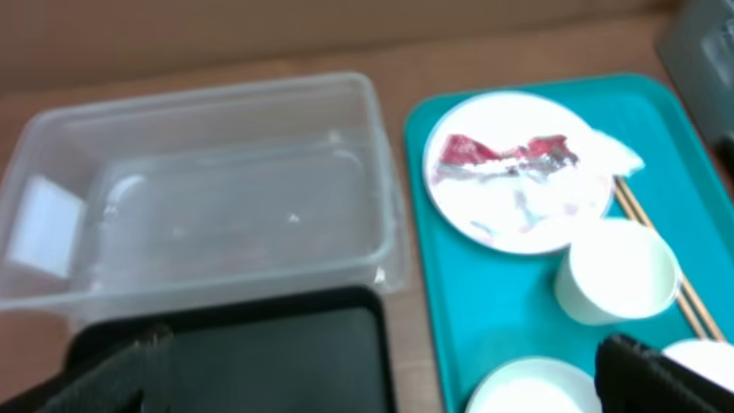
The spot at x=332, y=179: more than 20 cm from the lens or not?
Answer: Yep.
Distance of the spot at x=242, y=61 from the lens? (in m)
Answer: 0.568 m.
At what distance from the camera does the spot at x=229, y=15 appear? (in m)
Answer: 0.507 m.
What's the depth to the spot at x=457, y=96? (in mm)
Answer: 495 mm.
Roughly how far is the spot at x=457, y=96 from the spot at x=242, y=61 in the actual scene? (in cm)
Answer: 28.2 cm.
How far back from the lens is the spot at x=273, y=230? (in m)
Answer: 0.453 m.
